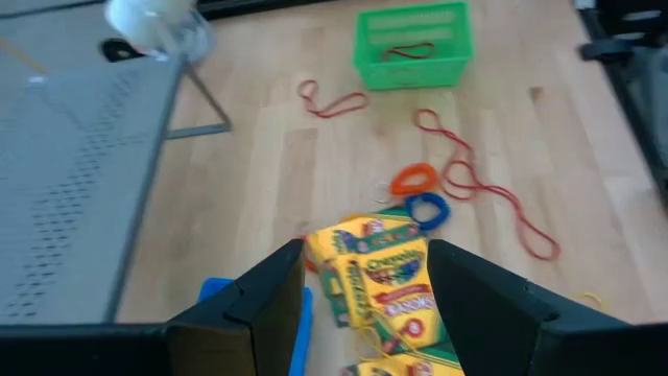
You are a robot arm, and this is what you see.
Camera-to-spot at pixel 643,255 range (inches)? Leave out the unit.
12.7
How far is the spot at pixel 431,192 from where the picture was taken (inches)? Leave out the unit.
15.5
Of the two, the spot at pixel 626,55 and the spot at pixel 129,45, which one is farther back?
spot at pixel 129,45
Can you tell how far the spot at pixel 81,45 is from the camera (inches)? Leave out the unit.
88.9
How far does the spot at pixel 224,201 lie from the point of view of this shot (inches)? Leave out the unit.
17.5
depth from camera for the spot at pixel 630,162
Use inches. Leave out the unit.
14.5
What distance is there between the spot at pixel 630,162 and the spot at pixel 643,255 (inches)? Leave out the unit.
4.2
